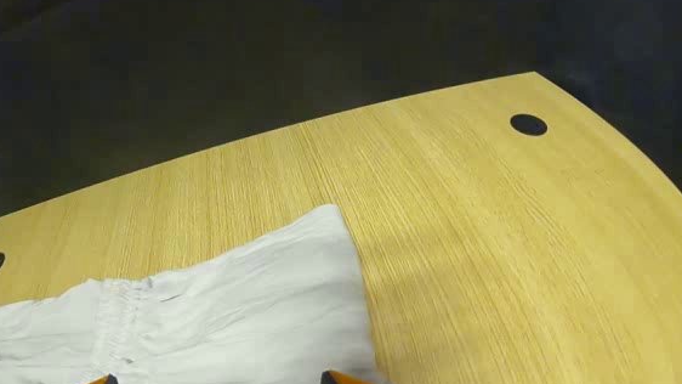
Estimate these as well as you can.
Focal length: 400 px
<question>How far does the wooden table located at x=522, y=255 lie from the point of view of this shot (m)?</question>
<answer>The wooden table located at x=522, y=255 sits about 0.351 m away.</answer>
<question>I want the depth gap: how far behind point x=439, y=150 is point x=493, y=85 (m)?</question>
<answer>Roughly 0.092 m farther from the camera.</answer>
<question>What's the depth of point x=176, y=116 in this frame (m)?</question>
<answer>Estimated at 0.451 m.</answer>
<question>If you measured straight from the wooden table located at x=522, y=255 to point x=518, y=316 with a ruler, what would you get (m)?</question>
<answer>Estimated: 0.070 m.</answer>
